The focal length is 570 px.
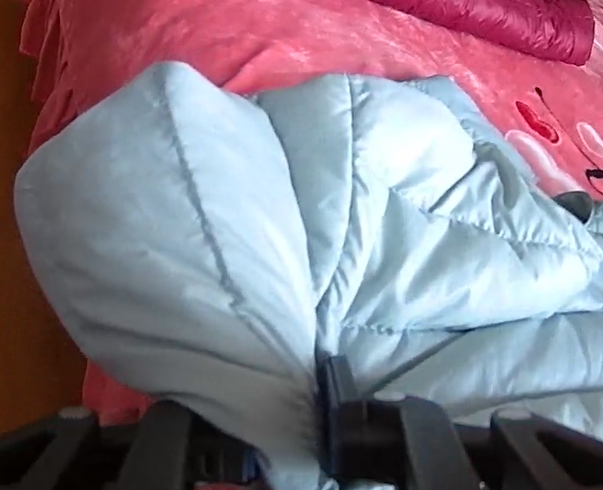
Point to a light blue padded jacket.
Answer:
(383, 254)

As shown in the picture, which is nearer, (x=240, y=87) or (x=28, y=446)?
(x=28, y=446)

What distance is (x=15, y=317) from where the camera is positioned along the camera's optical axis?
693 millimetres

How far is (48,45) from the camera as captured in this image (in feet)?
2.118

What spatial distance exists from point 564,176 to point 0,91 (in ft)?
3.133

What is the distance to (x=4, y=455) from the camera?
0.078 meters

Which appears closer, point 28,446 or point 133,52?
point 28,446

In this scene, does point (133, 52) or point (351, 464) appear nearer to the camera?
point (351, 464)

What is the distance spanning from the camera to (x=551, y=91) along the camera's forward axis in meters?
0.574

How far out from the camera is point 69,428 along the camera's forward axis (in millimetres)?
86

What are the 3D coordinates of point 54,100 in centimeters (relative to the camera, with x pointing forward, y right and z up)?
(54.8, -25.9, 15.1)

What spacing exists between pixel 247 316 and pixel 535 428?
6.0cm

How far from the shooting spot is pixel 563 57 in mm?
601

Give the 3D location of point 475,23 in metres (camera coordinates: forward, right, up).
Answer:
(0.540, 0.178, 0.227)

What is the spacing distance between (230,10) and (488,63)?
0.292 metres

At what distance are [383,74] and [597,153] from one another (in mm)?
262

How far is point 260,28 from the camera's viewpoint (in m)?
0.384

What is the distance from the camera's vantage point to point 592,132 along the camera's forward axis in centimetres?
54.7
